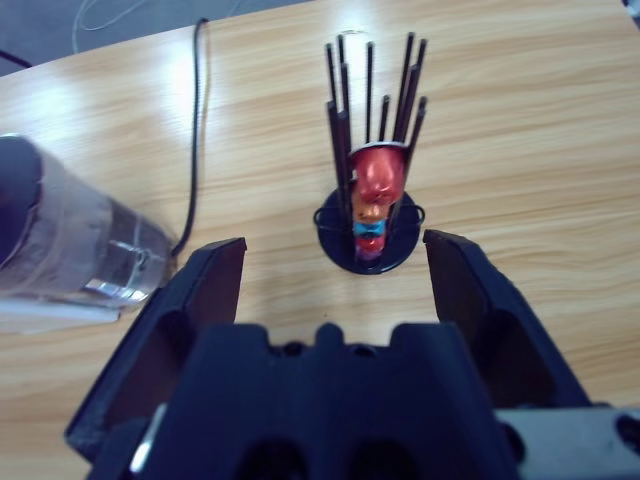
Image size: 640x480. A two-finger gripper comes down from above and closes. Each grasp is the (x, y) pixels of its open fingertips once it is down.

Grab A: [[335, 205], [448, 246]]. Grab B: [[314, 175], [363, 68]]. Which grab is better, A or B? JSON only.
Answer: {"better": "B", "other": "slips"}

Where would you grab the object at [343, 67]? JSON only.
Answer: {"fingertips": [[320, 133], [429, 157]]}

